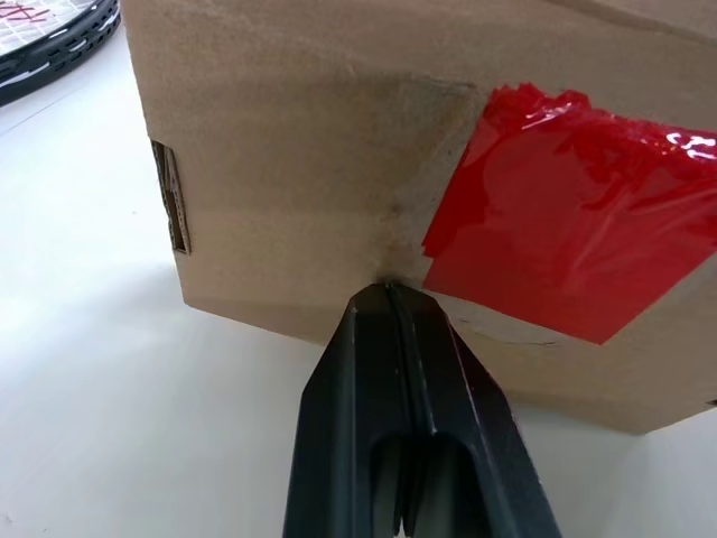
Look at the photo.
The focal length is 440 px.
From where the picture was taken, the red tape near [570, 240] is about 7.4 centimeters away.
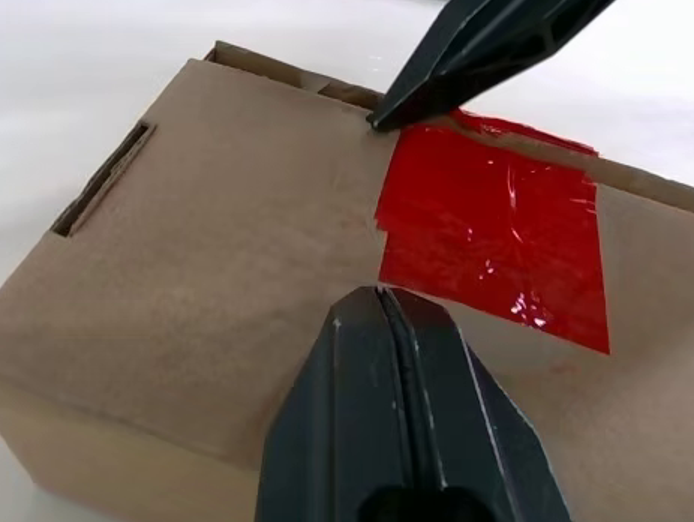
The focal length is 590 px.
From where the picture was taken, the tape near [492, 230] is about 12.1 centimeters away.
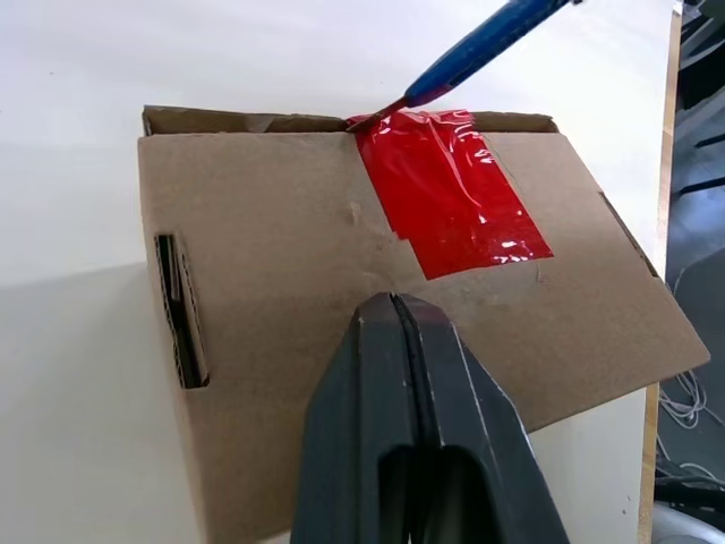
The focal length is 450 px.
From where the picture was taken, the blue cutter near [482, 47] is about 9.9 centimeters away.
